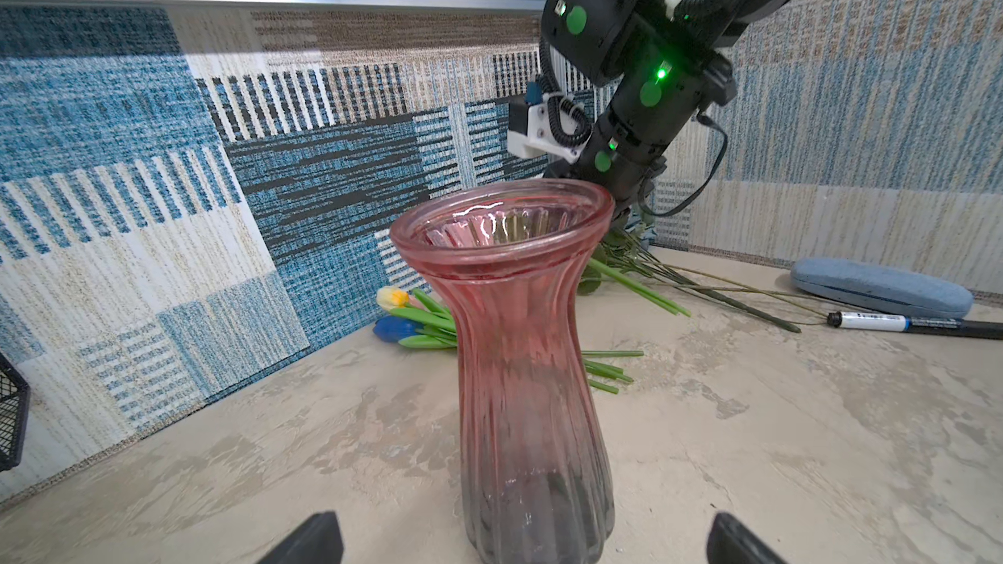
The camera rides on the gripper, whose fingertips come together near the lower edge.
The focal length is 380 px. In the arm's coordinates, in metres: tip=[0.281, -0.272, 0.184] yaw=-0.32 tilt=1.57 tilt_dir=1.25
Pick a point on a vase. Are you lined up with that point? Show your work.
Vase: pixel (497, 280)
Where the gripper would land if lowered vertically: below the picture
Gap right in the picture ≈ -0.003 m
Gap up in the picture ≈ 0.072 m
Picture right, in the arm's axes = (cos(yaw), sin(yaw)) = (cos(-0.32), sin(-0.32)) = (0.949, -0.315)
Picture up, in the arm's axes = (-sin(yaw), cos(yaw)) = (0.315, 0.949)
Move = gap right × picture right + gap up × picture up = -0.003 × (0.949, -0.315) + 0.072 × (0.315, 0.949) = (0.020, 0.069) m
New position = tip + move = (0.281, -0.272) + (0.020, 0.069) = (0.301, -0.203) m
Distance to move = √(0.020² + 0.069²) = 0.072 m
Lined up (within 0.02 m)? 0.072 ≥ 0.02, so no
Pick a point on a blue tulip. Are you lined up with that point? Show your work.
Blue tulip: pixel (395, 328)
Where the gripper would land if lowered vertically: below the picture
Gap right in the picture ≈ -0.177 m
Gap up in the picture ≈ 0.374 m
Picture right, in the arm's axes = (cos(yaw), sin(yaw)) = (cos(-0.32), sin(-0.32)) = (0.949, -0.315)
Picture up, in the arm's axes = (-sin(yaw), cos(yaw)) = (0.315, 0.949)
Move = gap right × picture right + gap up × picture up = -0.177 × (0.949, -0.315) + 0.374 × (0.315, 0.949) = (-0.050, 0.411) m
New position = tip + move = (0.281, -0.272) + (-0.050, 0.411) = (0.231, 0.139) m
Distance to move = √((-0.050)² + 0.411²) = 0.414 m
Lined up (within 0.02 m)? 0.414 ≥ 0.02, so no
